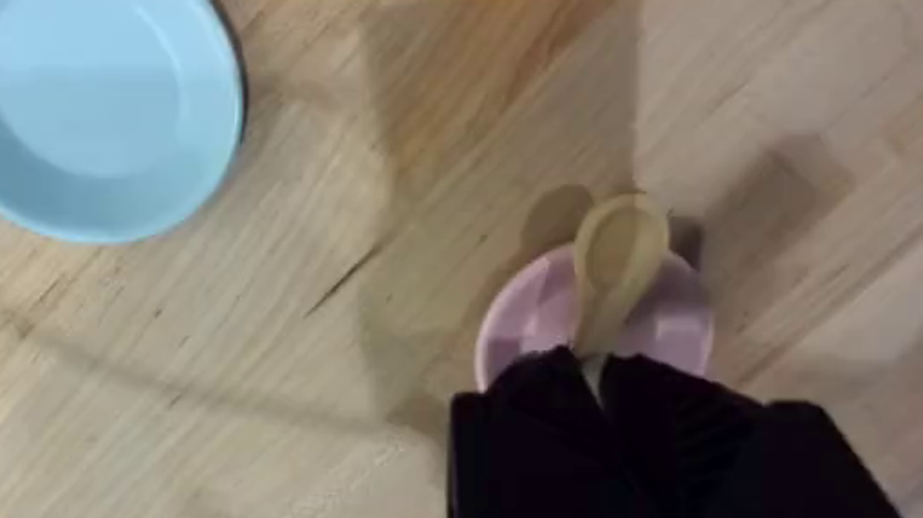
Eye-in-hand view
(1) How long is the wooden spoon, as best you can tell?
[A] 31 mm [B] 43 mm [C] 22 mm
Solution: B
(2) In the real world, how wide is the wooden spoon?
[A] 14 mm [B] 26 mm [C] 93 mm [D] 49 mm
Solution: B
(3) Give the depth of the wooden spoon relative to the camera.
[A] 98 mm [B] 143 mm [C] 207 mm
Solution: C
